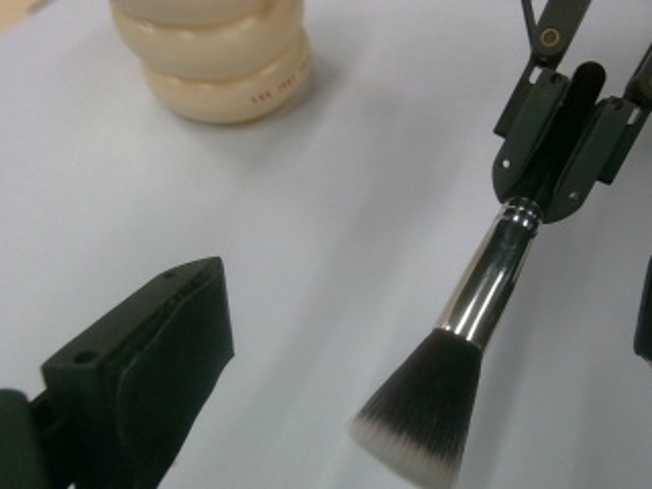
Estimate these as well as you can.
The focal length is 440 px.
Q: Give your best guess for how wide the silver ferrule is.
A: 1.2 centimetres or so.
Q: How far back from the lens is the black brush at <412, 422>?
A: The depth is 9.0 centimetres.
